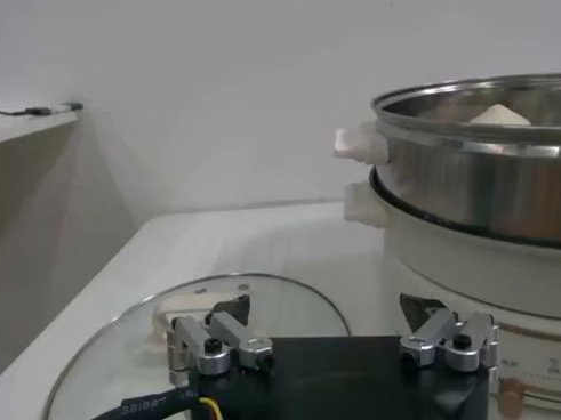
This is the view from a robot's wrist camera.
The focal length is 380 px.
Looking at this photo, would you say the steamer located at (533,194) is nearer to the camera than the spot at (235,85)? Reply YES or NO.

YES

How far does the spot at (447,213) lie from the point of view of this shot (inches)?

9.9 in

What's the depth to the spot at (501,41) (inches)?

22.8 in

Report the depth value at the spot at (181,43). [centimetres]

62.4 cm

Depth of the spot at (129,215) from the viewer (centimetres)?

75.5 cm

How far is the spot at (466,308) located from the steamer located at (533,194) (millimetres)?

104 mm

